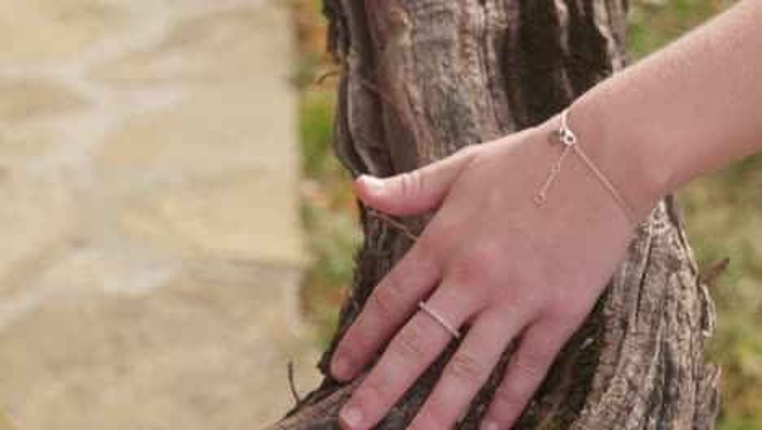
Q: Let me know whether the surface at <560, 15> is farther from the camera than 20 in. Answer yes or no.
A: yes
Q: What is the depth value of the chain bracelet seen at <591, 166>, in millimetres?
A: The camera is 680 mm from the chain bracelet seen at <591, 166>.
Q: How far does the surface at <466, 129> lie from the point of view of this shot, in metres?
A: Its depth is about 0.745 m.
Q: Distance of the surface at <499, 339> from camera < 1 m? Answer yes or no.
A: yes
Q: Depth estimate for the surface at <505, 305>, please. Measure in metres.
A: It's about 0.676 m away.
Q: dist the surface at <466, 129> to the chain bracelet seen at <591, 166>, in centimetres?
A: roughly 8.4 cm
